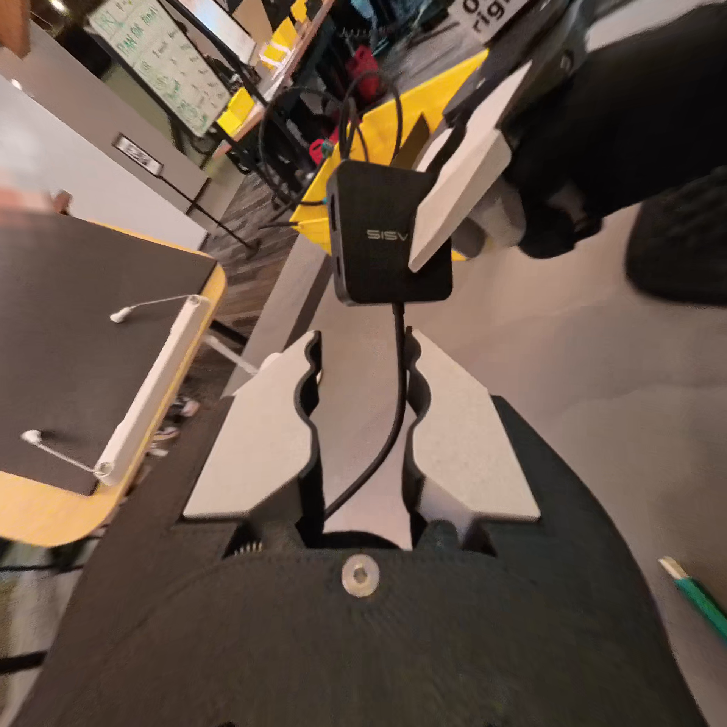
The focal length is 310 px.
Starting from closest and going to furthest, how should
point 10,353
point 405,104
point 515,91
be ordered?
point 515,91
point 10,353
point 405,104

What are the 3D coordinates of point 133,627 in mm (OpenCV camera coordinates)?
(-34, 39, 45)

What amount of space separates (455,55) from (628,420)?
3.031 m

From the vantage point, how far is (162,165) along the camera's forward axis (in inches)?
97.12

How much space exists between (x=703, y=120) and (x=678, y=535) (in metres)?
0.220

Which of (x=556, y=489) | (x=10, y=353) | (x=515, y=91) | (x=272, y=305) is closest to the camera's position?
(x=556, y=489)

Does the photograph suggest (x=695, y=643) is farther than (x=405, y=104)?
No

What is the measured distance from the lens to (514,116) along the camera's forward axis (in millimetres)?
127

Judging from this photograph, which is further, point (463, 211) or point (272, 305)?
point (272, 305)

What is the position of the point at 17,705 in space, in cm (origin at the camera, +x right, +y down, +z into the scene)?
(-217.6, 215.0, 191.9)

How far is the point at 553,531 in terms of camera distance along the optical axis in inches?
2.31

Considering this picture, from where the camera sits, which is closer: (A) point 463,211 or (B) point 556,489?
(B) point 556,489

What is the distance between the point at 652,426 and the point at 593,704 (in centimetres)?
23.5

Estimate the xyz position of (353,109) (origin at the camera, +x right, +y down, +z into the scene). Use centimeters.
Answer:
(-1.4, -35.0, 41.9)

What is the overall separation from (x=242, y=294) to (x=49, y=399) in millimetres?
2595

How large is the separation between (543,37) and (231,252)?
151.99 inches

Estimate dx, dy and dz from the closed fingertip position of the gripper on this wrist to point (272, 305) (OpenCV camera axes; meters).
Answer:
(-0.190, -0.106, 0.484)

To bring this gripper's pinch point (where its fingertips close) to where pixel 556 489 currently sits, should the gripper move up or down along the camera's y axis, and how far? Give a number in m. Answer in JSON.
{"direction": "down", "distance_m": 0.043}

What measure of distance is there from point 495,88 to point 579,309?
0.185 m

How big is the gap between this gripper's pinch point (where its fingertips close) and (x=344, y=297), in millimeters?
24

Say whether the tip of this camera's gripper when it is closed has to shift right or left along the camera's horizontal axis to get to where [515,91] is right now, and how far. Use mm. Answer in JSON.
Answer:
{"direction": "right", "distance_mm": 65}

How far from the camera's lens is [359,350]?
0.412 metres

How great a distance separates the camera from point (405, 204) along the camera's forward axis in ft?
0.463

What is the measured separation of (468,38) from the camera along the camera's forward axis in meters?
2.183

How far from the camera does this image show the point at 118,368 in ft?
1.088

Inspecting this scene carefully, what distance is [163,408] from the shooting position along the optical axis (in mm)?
329

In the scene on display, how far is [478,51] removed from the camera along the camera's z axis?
6.608 feet
